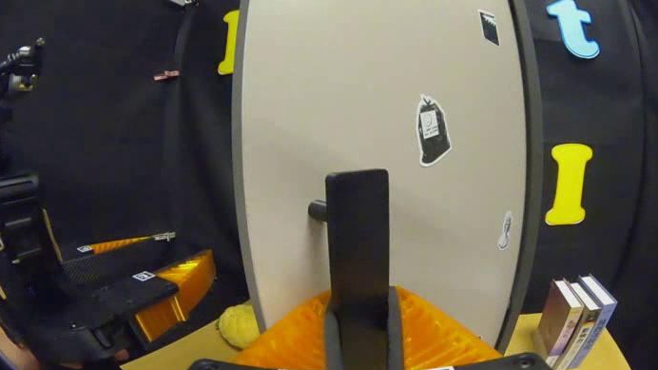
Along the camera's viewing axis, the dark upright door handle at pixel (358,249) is 12.2 centimeters out.
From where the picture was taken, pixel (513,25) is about 25.4 centimeters away.
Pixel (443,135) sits 18.5 centimeters from the camera.
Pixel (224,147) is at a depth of 96.3 centimeters.
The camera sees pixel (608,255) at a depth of 60.3 centimeters.
